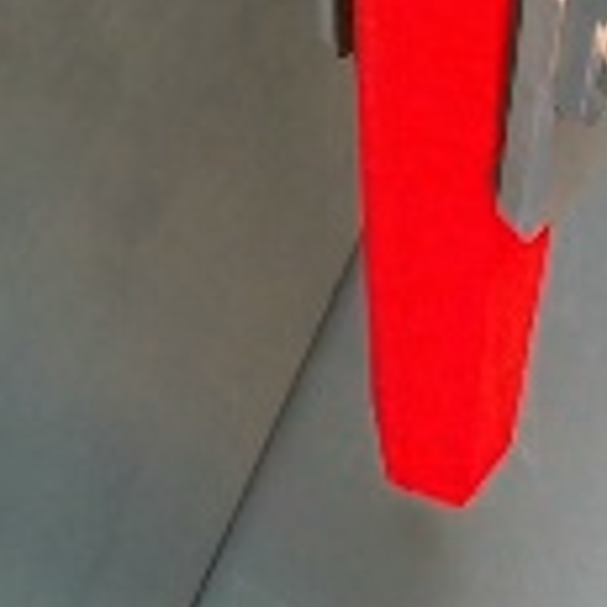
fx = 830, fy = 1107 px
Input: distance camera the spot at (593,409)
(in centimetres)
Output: 31.2 cm
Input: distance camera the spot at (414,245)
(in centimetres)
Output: 17.4 cm
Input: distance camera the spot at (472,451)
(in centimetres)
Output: 21.0 cm
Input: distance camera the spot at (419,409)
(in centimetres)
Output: 21.2 cm
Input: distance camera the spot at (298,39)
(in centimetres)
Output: 32.8 cm
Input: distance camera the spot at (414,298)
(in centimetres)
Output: 18.6 cm
